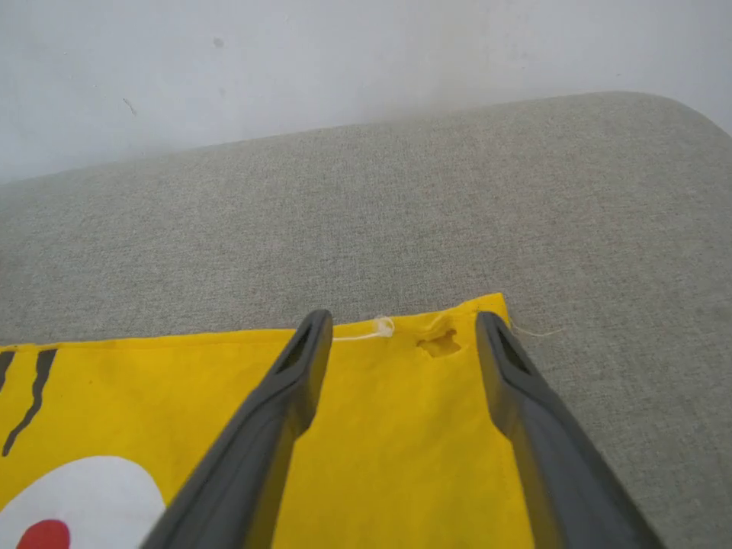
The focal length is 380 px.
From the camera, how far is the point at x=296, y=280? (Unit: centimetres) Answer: 21.5 centimetres
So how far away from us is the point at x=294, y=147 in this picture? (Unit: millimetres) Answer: 321 millimetres
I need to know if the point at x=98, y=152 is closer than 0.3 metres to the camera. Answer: nope
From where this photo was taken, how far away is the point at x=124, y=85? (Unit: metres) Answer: 0.421 metres
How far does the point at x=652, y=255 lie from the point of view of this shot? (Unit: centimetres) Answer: 19.4 centimetres
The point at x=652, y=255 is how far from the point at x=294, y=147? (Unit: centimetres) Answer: 27.2 centimetres
